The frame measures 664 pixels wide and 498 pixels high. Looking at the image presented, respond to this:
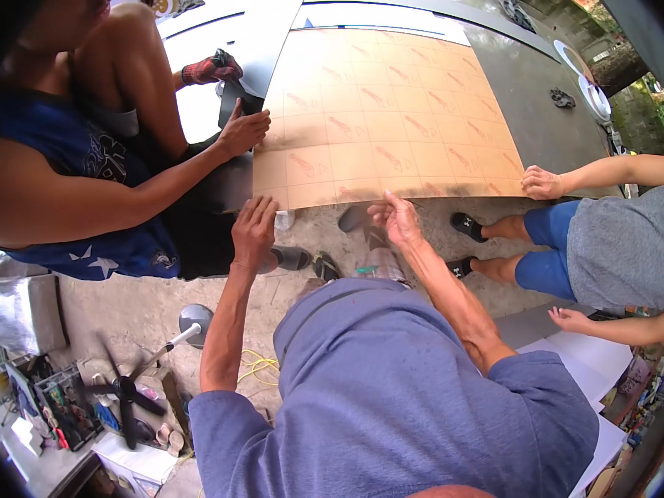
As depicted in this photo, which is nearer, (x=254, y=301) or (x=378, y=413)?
(x=378, y=413)

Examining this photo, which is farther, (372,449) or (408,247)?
(408,247)

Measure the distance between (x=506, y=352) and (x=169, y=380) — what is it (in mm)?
1729

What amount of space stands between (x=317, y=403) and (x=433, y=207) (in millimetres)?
1334

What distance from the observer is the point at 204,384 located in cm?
33.8

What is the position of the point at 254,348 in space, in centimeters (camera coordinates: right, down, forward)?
(-44.4, 55.8, 131.7)

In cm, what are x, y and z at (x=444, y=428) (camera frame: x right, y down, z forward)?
(9.4, 15.2, 16.0)

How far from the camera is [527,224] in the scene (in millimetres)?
793

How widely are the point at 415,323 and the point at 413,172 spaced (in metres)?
0.358

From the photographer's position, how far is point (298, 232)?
1351mm

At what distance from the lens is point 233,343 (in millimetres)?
414

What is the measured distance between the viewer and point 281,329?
484 millimetres

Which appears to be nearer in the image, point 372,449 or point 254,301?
point 372,449

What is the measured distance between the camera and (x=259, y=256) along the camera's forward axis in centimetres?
47.6

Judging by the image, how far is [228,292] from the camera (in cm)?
45.4

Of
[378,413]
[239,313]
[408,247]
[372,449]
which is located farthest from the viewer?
[408,247]

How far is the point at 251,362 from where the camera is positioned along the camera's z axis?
131.4 centimetres

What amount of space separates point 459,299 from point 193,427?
0.467 meters

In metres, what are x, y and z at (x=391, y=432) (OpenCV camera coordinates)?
(0.048, 0.153, 0.169)

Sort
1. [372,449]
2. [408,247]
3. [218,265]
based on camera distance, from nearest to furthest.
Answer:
[372,449]
[408,247]
[218,265]

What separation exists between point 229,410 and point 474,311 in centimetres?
41.9

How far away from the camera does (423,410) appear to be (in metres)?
0.186

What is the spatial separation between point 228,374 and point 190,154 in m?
0.455
